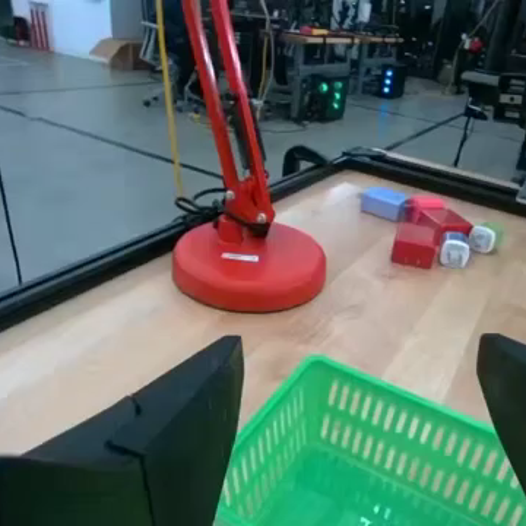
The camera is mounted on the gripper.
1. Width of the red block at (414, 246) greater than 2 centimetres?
yep
